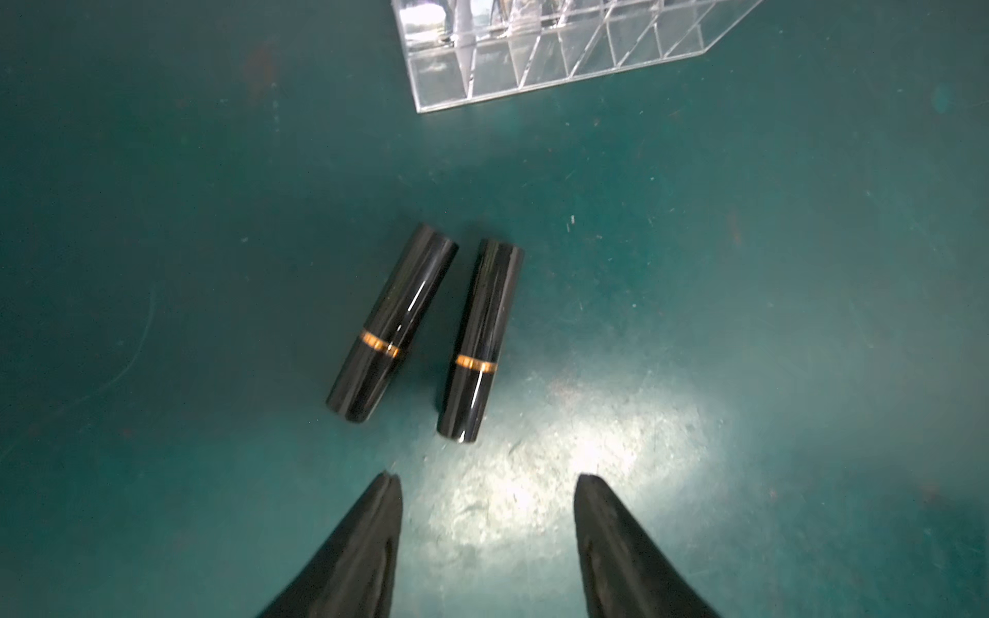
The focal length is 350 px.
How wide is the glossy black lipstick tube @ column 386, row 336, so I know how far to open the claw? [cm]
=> 1.9cm
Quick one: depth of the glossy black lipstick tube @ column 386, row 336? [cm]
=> 13.6cm
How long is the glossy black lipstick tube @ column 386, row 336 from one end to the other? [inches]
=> 3.1in
